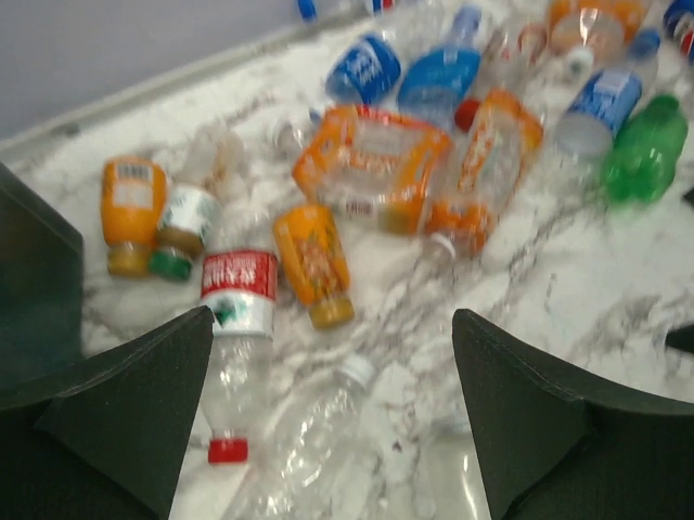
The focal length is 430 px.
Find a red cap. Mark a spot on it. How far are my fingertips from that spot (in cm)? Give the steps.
Where the fingertips would meet: at (331, 319), depth ≈ 14.9 cm
Red cap: at (225, 450), depth ≈ 33.6 cm
Ahead = object depth - fingertip depth = 33.6 - 14.9 = 18.7 cm
Right of the fingertips ≈ -9.3 cm
Down from the fingertips ≈ 12.9 cm
Distance = √(ahead² + right² + down²) = √(18.7² + (-9.3)² + 12.9²) = 24.5 cm
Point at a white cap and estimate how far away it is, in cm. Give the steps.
Location: (355, 367)
Edges: (344, 359), (372, 377)
Size in the image = √((372 - 344)² + (377 - 359)²) = 33 px
Physical size ≈ 2.8 cm
Distance = focal length · physical size / size in the image = 430 · 2.8 / 33 = 36.5 cm
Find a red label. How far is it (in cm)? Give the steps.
Location: (246, 270)
Edges: (203, 272), (275, 275)
Size in the image = √((275 - 203)² + (275 - 272)²) = 72 px
Physical size ≈ 6.7 cm
Distance = focal length · physical size / size in the image = 430 · 6.7 / 72 = 40.0 cm
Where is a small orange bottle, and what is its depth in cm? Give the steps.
Location: (133, 186)
Edges: (129, 276), (136, 157)
Size in the image = √((136 - 129)² + (276 - 157)²) = 119 px
Physical size ≈ 12.2 cm
Distance = focal length · physical size / size in the image = 430 · 12.2 / 119 = 44.1 cm
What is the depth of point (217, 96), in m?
0.538
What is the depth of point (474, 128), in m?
0.435
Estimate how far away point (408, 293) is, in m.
0.424
